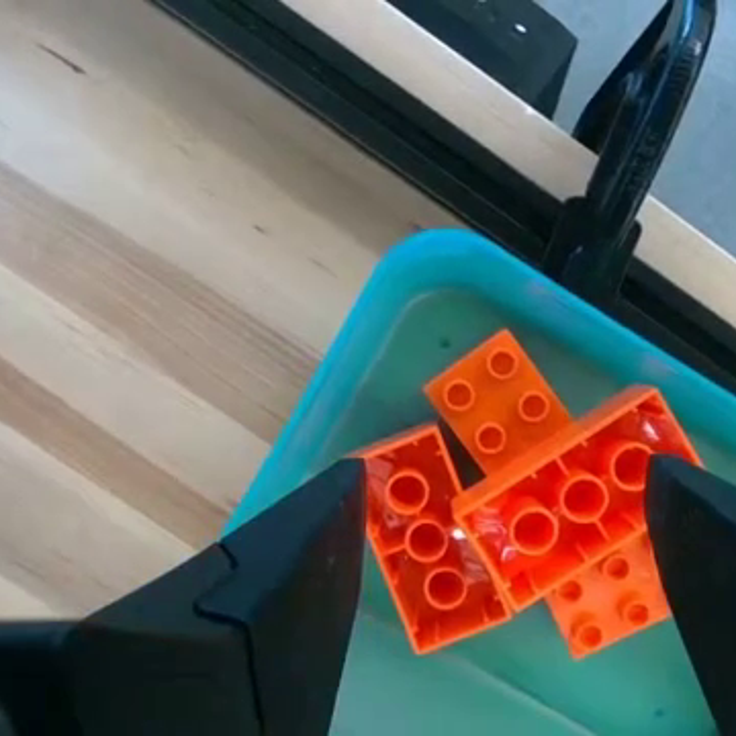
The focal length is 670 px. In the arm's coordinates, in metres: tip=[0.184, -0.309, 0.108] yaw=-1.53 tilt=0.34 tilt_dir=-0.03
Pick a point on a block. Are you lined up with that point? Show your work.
Block: pixel (493, 399)
Spot straight below the gripper: (478, 426)
Error right in the picture ≈ 0.005 m
Error up in the picture ≈ 0.008 m
Picture right, in the arm's axes = (cos(yaw), sin(yaw)) = (cos(-1.53), sin(-1.53)) = (0.041, -0.999)
Picture up, in the arm's axes = (-sin(yaw), cos(yaw)) = (0.999, 0.041)
Move = error right × picture right + error up × picture up = 0.005 × (0.041, -0.999) + 0.008 × (0.999, 0.041) = (0.008, -0.005) m
Target = tip + move = (0.184, -0.309) + (0.008, -0.005) = (0.192, -0.314) m
Distance to move = √(0.008² + (-0.005)²) = 0.009 m
Lined up (within 0.02 m)? 0.009 < 0.02, so yes
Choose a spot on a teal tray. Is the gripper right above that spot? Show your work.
Teal tray: pixel (503, 683)
Spot straight below the gripper: (478, 426)
Error right in the picture ≈ 0.012 m
Error up in the picture ≈ -0.094 m
Picture right, in the arm's axes = (cos(yaw), sin(yaw)) = (cos(-1.53), sin(-1.53)) = (0.041, -0.999)
Picture up, in the arm's axes = (-sin(yaw), cos(yaw)) = (0.999, 0.041)
Move = error right × picture right + error up × picture up = 0.012 × (0.041, -0.999) + (-0.094) × (0.999, 0.041) = (-0.093, -0.016) m
Target = tip + move = (0.184, -0.309) + (-0.093, -0.016) = (0.091, -0.325) m
Distance to move = √((-0.093)² + (-0.016)²) = 0.094 m
Lined up (within 0.02 m)? 0.094 ≥ 0.02, so no
